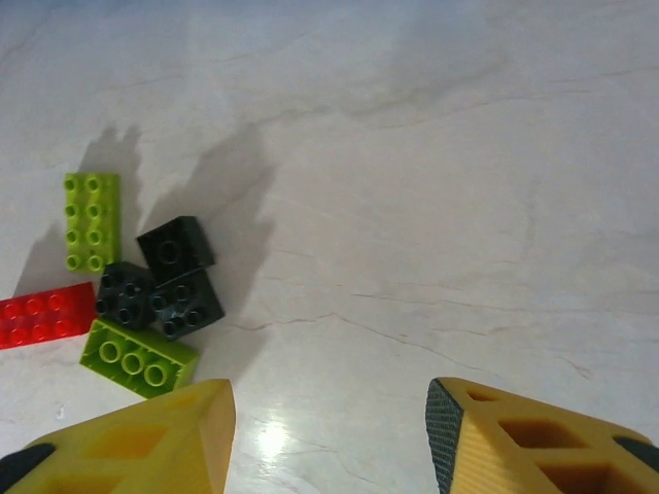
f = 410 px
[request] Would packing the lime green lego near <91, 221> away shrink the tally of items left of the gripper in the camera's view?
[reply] yes
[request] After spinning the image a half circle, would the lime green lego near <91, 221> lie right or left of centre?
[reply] right
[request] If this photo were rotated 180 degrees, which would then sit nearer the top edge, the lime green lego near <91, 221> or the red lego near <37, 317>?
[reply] the red lego
